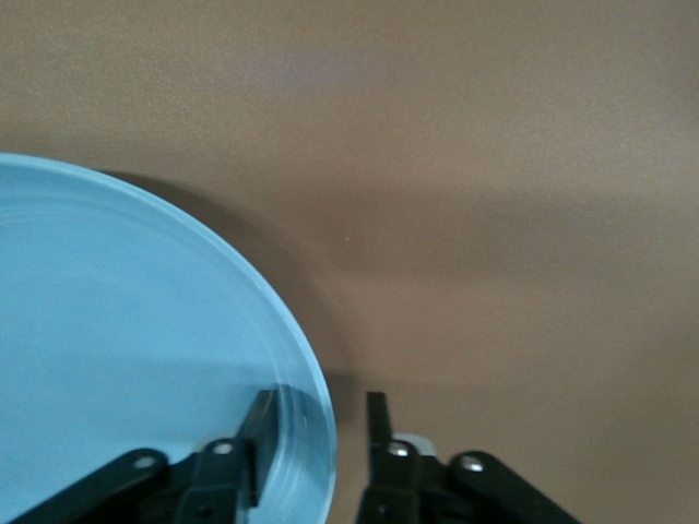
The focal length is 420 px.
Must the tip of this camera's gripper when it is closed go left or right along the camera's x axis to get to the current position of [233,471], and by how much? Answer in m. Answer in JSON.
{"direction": "left", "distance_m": 0.020}

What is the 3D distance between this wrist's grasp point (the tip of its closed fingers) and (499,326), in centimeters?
7.7

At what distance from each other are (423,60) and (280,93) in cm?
4.9

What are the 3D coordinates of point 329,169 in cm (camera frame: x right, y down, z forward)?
(-0.8, -3.3, 14.7)

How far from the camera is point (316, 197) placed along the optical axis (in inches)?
5.89

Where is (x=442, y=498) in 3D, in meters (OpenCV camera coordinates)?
(0.023, 0.059, 0.105)

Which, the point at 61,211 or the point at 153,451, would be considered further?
the point at 61,211

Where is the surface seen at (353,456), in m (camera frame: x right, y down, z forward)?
(0.000, 0.081, 0.176)

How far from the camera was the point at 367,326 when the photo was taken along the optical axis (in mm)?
162

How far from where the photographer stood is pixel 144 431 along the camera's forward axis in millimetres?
163

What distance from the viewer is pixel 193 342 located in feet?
0.51

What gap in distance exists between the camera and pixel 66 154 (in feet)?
0.47

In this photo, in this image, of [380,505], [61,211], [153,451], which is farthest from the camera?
[61,211]

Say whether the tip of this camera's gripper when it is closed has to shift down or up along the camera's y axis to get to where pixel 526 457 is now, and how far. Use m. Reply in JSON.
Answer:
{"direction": "down", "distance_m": 0.023}

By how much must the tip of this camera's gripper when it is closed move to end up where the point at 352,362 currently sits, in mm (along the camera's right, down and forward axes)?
(11, -21, 2)

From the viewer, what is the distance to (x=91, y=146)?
143 millimetres

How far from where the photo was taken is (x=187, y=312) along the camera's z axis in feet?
0.50

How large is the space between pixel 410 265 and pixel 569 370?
80 mm

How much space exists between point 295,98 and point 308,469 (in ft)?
0.44

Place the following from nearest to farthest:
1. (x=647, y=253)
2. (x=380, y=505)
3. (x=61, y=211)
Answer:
(x=380, y=505) → (x=61, y=211) → (x=647, y=253)

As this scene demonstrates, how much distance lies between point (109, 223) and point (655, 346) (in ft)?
0.69

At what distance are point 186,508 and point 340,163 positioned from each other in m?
0.11

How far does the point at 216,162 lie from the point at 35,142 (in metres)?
0.06

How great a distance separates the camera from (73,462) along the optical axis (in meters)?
0.17

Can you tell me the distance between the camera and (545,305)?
16.2cm

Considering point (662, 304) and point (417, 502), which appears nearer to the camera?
point (417, 502)
